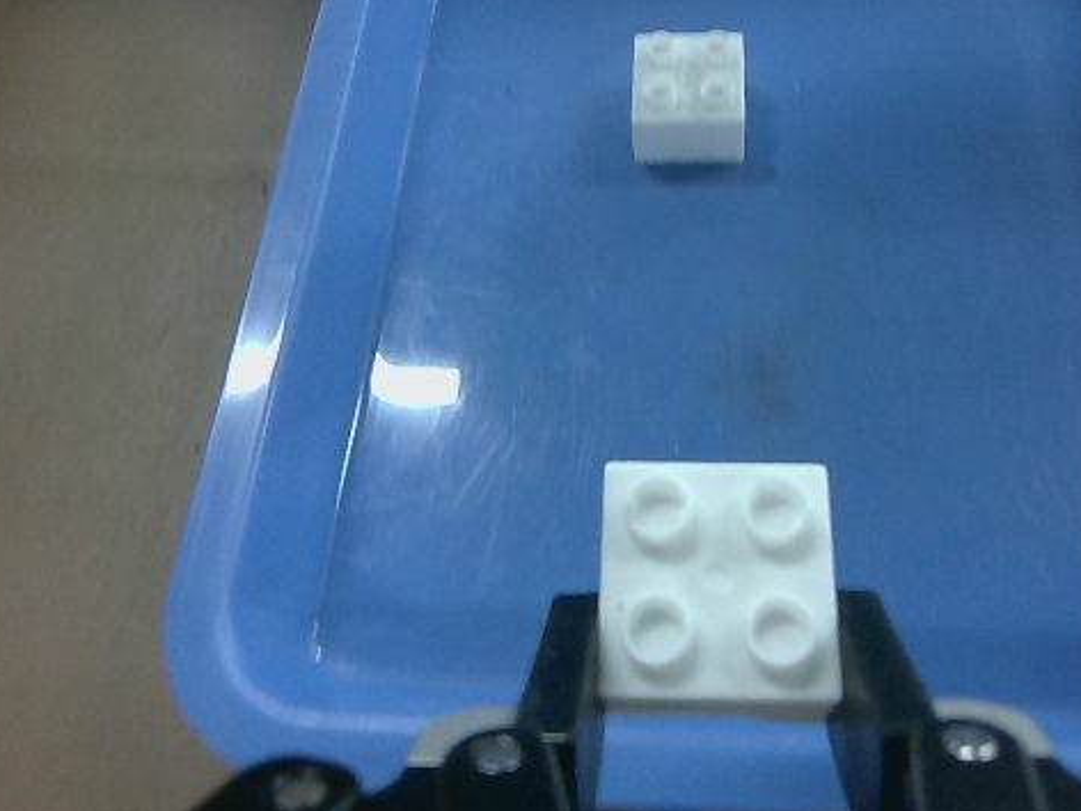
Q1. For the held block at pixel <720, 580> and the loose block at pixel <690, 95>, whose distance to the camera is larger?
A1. Farther: the loose block

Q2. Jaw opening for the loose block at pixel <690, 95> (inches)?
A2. Somewhere near 1.2in.

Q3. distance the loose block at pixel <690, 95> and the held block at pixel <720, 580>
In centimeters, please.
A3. My estimate is 18.2cm.

